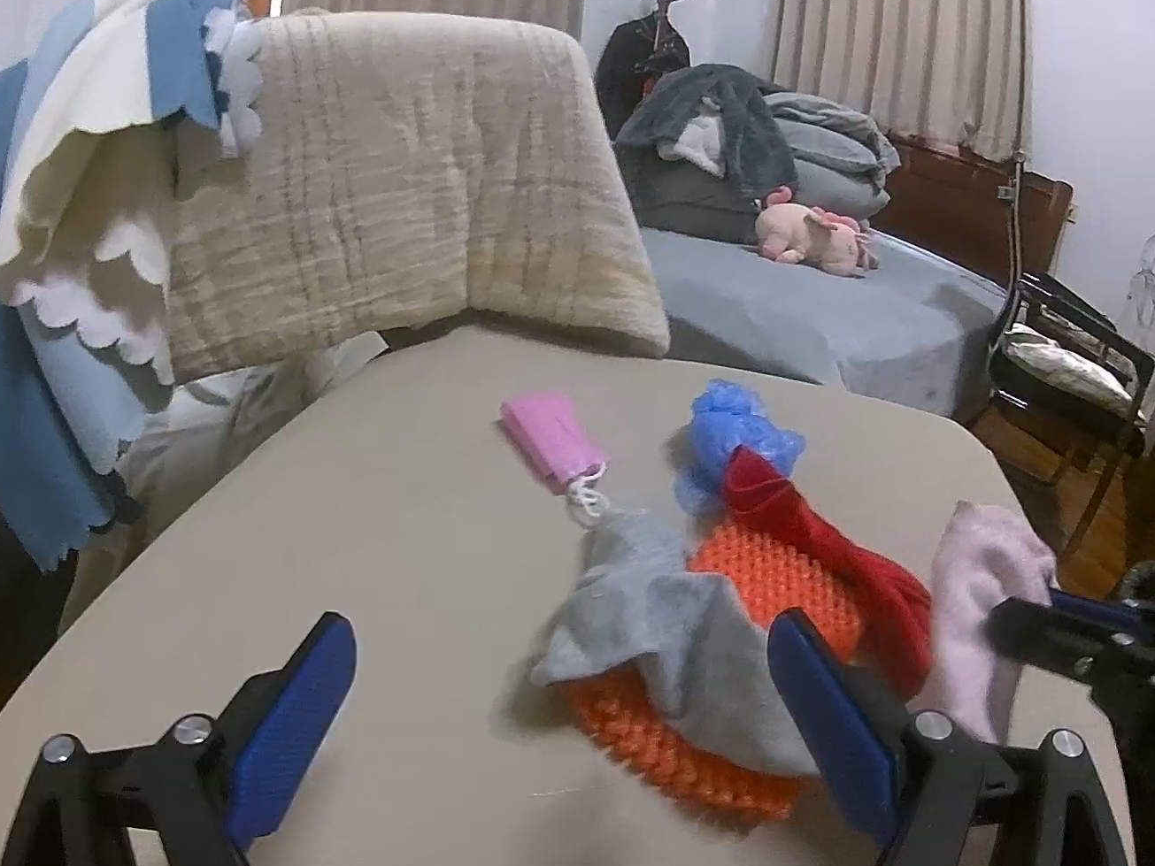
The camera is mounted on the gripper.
To pick up the pink tag, how wide is it across, in millimetres? Digits only.
Answer: 39
Report the depth value at the pink tag. (in millimetres) Digits only.
Answer: 342
